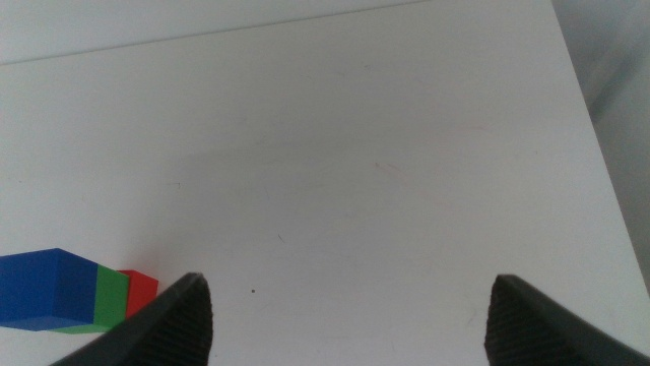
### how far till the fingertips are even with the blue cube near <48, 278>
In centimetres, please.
20 centimetres

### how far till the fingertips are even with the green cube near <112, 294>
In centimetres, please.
24 centimetres

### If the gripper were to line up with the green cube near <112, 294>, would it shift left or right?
left

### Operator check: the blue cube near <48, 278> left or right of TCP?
left

